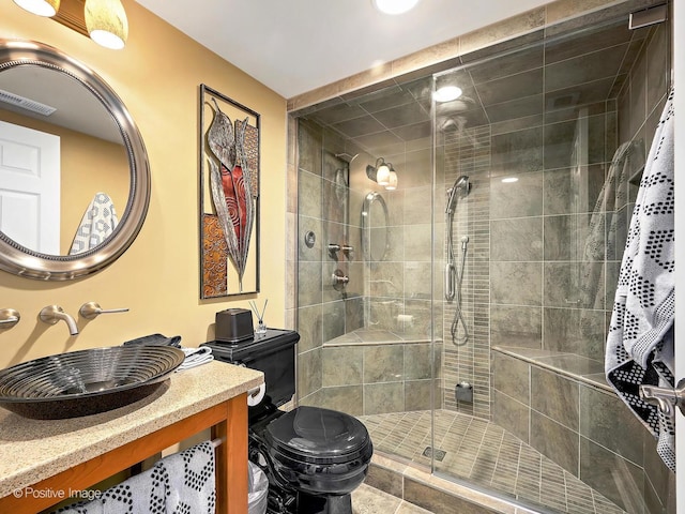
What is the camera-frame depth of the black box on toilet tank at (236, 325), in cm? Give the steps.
Edges: (214, 326), (253, 326)
Real size across the line of sight: about 20.6 cm
Size in pixels = 253 - 214 = 39 px
Focal length: about 330 px
Depth = focal length * real size / size in pixels = 330 * 20.6 / 39 = 174.3 cm
